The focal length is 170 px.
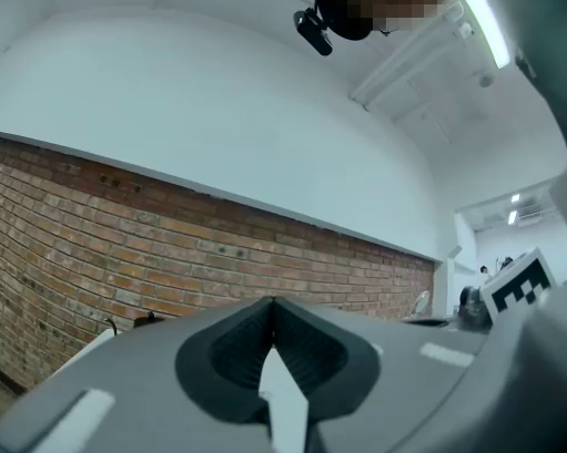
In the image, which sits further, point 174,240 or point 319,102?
point 319,102

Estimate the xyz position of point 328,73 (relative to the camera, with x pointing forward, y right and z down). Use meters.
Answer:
(1.215, 0.452, -1.439)

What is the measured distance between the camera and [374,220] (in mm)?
1015

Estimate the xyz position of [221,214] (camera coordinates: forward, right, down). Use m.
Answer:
(0.730, -0.283, -0.055)

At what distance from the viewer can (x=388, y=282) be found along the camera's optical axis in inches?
47.07

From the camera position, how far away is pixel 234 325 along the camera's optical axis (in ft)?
0.237

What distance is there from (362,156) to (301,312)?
1.284 metres

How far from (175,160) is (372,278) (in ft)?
4.414

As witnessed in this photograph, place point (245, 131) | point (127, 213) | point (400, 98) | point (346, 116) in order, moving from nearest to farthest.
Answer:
point (127, 213)
point (245, 131)
point (346, 116)
point (400, 98)

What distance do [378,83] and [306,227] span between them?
1.473m

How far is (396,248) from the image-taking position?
3.870 ft

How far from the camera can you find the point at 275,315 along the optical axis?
0.102m

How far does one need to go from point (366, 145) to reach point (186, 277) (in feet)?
4.813

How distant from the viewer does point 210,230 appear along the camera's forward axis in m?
0.696

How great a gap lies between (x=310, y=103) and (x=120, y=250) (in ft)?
4.414

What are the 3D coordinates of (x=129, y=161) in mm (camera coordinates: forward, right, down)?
(460, -578, -243)

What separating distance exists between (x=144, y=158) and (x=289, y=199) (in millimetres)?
621

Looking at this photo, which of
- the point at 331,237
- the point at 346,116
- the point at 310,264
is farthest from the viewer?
the point at 346,116

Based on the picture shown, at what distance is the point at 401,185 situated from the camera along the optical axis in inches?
51.85

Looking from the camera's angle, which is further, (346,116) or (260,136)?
(346,116)

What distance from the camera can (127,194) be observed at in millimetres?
546

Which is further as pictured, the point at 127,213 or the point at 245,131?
the point at 245,131

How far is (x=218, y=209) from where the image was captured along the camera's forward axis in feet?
2.385
